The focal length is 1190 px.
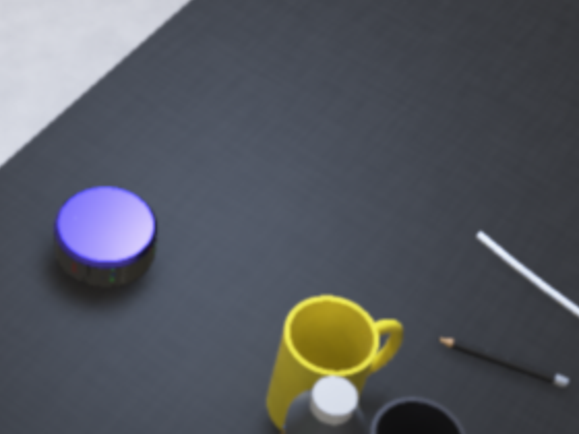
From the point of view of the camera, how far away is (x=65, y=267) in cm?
96.7

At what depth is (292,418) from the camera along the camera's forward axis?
0.816 meters

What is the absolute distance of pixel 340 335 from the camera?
905mm

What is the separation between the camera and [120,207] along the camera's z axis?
3.226ft

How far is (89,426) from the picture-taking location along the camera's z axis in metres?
0.887
